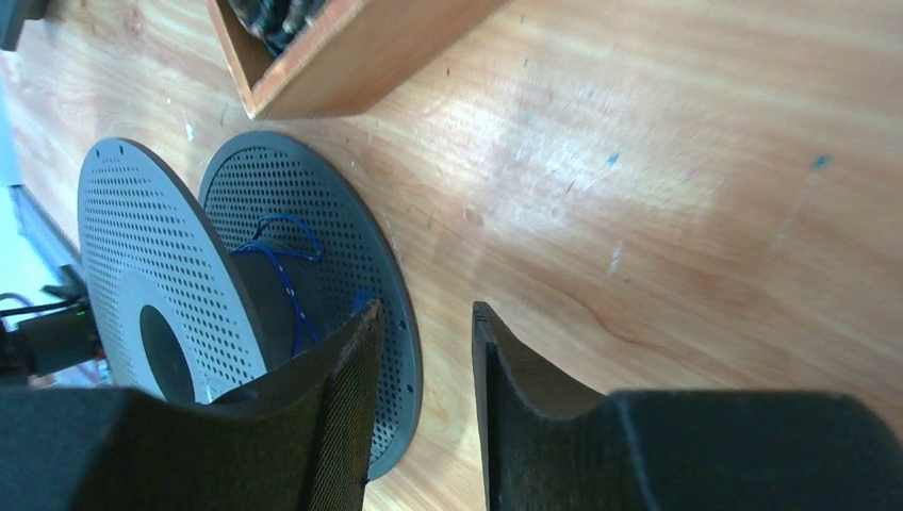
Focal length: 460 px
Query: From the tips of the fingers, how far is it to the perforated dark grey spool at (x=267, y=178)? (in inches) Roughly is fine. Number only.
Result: 5
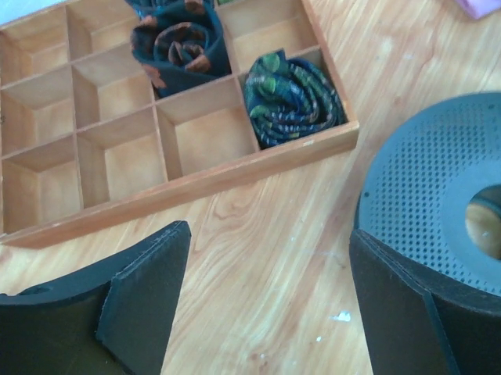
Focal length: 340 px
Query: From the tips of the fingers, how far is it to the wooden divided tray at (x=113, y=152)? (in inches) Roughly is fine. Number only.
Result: 11
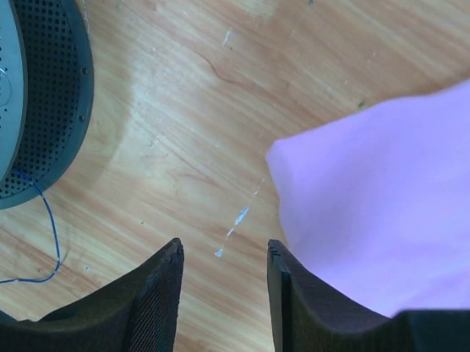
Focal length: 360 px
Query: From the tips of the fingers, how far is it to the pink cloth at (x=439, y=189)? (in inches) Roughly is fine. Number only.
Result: 5
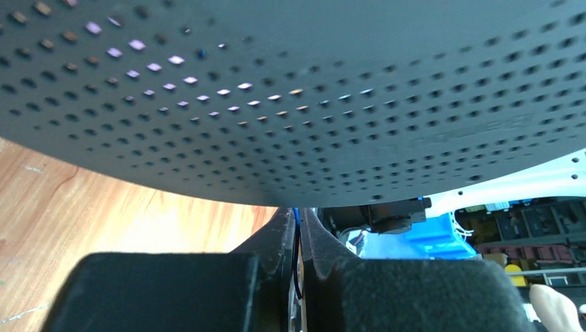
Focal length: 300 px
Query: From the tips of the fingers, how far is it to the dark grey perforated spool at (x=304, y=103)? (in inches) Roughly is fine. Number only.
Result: 4
